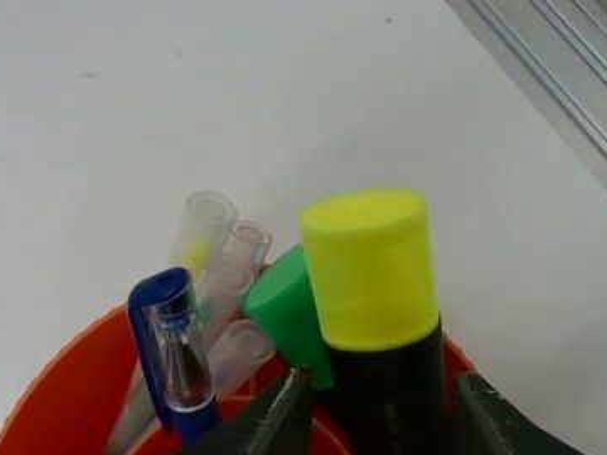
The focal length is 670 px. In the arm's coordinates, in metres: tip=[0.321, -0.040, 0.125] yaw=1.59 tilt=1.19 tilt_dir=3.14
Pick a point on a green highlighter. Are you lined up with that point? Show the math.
Green highlighter: at (277, 304)
Going straight down, the gripper lands at: (377, 397)
Offset right in the image ~ -0.025 m
Offset up in the image ~ 0.022 m
Image right, in the arm's axes = (cos(yaw), sin(yaw)) = (cos(1.59), sin(1.59)) = (-0.019, 1.000)
Image up, in the arm's axes = (-sin(yaw), cos(yaw)) = (-1.000, -0.019)
Move = offset right * image right + offset up * image up = -0.025 * (-0.019, 1.000) + 0.022 * (-1.000, -0.019) = (-0.022, -0.025) m
New position = tip + move = (0.321, -0.040) + (-0.022, -0.025) = (0.299, -0.065) m
Distance to move = sqrt((-0.022)**2 + (-0.025)**2) = 0.033 m
Lined up (within 0.02 m)? 0.033 >= 0.02, so no
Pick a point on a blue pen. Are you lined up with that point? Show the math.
Blue pen: at (161, 305)
Going straight down, the gripper lands at: (377, 397)
Offset right in the image ~ -0.043 m
Offset up in the image ~ 0.011 m
Image right, in the arm's axes = (cos(yaw), sin(yaw)) = (cos(1.59), sin(1.59)) = (-0.019, 1.000)
Image up, in the arm's axes = (-sin(yaw), cos(yaw)) = (-1.000, -0.019)
Move = offset right * image right + offset up * image up = -0.043 * (-0.019, 1.000) + 0.011 * (-1.000, -0.019) = (-0.010, -0.043) m
New position = tip + move = (0.321, -0.040) + (-0.010, -0.043) = (0.311, -0.083) m
Distance to move = sqrt((-0.010)**2 + (-0.043)**2) = 0.044 m
Lined up (within 0.02 m)? 0.044 >= 0.02, so no
